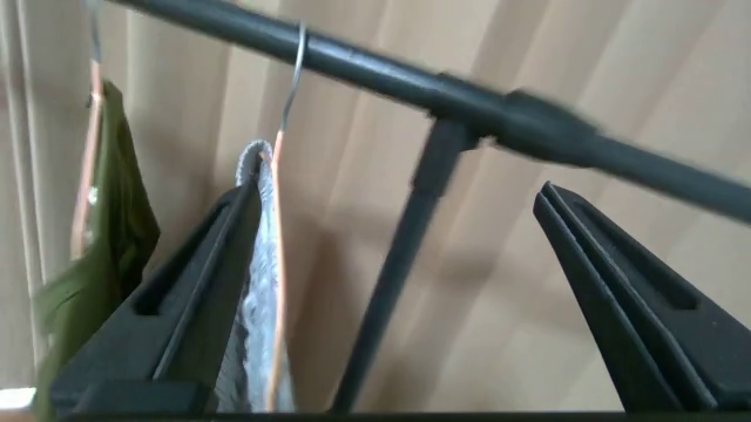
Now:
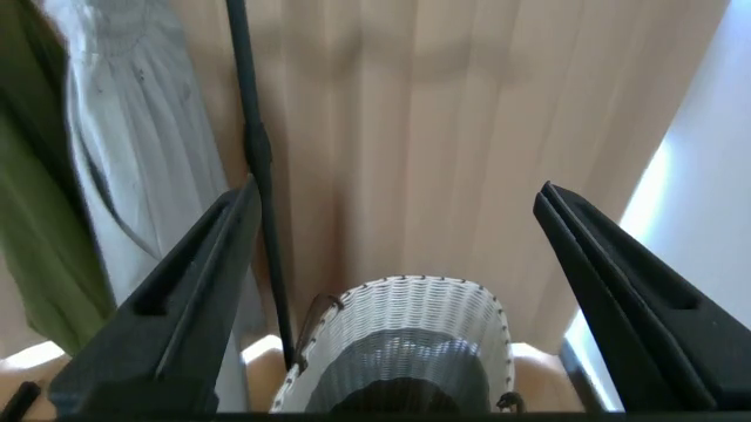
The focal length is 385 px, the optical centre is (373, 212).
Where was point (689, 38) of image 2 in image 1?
out of view
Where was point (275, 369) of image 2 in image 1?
out of view
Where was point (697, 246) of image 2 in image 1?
out of view
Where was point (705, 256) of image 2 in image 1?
out of view
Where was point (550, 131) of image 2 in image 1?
out of view
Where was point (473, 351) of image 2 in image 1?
out of view
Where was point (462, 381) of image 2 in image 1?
out of view
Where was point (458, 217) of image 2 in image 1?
out of view
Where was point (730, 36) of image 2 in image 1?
out of view
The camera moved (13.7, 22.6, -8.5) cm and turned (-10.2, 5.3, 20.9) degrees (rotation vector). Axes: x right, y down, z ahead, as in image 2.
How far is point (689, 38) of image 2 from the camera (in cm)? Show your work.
Match in image 1: out of view, so can't triangulate
Depth: about 64.1 cm
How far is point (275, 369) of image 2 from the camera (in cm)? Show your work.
Match in image 1: out of view, so can't triangulate
Depth: about 105.5 cm
